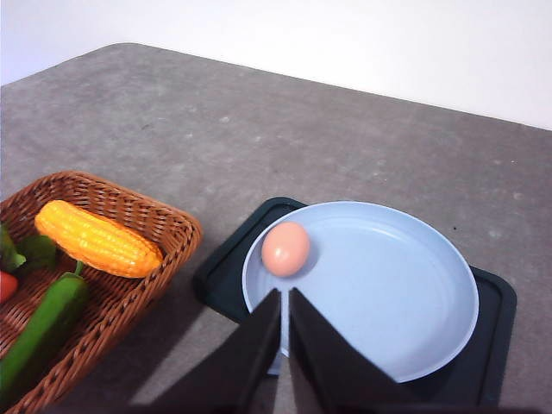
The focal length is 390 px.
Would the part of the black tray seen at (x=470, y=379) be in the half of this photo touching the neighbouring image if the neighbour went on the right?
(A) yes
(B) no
(A) yes

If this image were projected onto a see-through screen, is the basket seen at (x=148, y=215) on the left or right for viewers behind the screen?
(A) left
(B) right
(B) right

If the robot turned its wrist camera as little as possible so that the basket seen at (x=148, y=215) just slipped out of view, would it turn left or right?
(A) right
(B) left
(A) right

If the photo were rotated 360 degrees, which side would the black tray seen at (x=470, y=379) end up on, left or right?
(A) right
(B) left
(A) right

